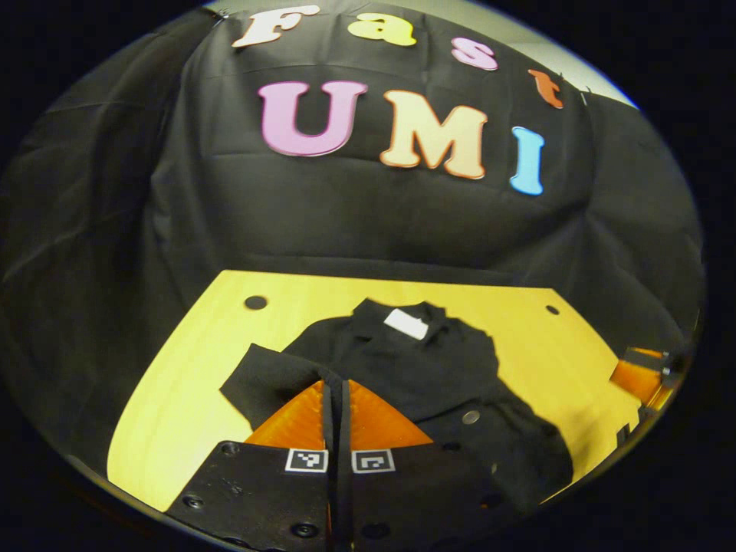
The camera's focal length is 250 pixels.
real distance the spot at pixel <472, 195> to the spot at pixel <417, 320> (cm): 52.6
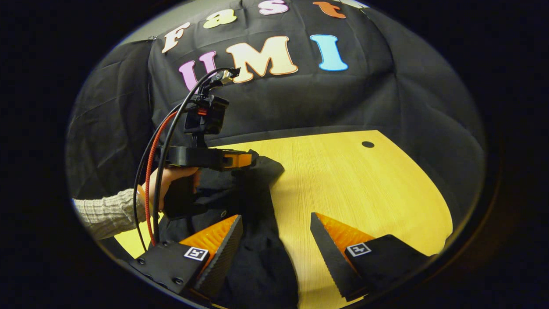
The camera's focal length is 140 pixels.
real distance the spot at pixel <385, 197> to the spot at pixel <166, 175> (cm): 42.9
